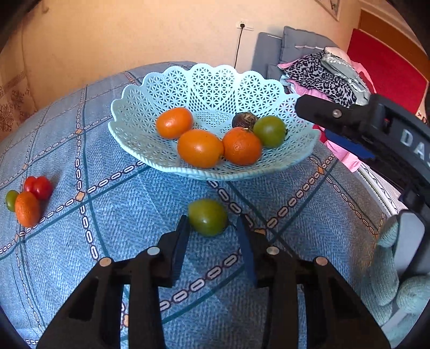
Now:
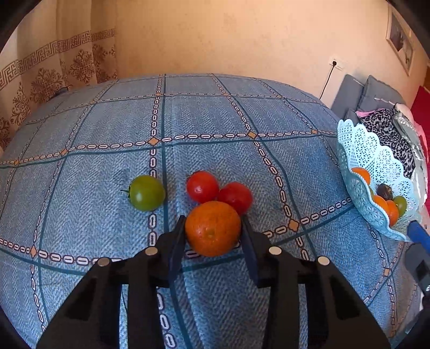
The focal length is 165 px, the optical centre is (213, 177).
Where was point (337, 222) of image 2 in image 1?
[133, 180]
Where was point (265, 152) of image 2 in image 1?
[81, 141]
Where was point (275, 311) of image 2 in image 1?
on the gripper
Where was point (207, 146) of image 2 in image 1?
[48, 155]
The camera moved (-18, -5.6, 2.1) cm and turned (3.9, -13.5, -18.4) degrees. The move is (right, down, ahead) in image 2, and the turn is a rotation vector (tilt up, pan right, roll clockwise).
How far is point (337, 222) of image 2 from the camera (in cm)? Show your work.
Match in image 1: (133, 180)
Lens distortion: too large to triangulate
Depth: about 14.2 cm
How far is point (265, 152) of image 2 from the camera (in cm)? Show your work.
Match in image 1: (81, 141)
Lens distortion: too large to triangulate
Depth: about 19.3 cm
